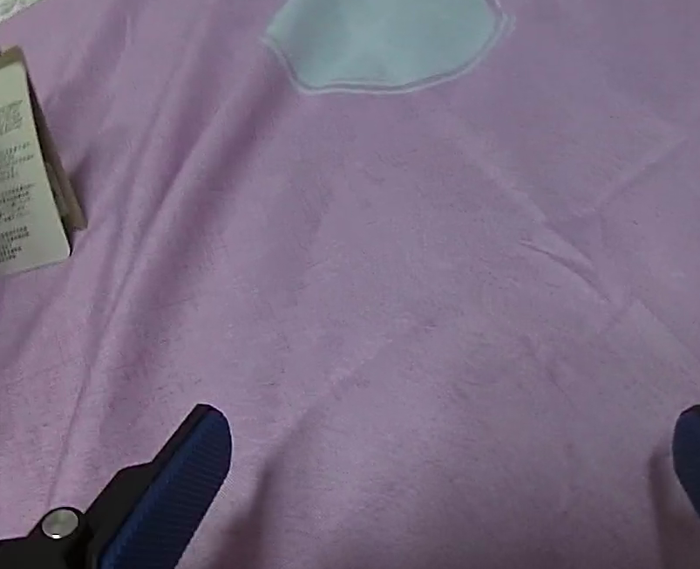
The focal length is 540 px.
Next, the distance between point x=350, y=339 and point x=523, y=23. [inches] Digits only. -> 8.6
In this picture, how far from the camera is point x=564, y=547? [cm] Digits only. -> 11.6
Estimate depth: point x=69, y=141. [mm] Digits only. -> 246
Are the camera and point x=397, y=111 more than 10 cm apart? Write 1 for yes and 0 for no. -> 1
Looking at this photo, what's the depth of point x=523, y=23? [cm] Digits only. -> 26.8
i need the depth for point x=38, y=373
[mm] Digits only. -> 173
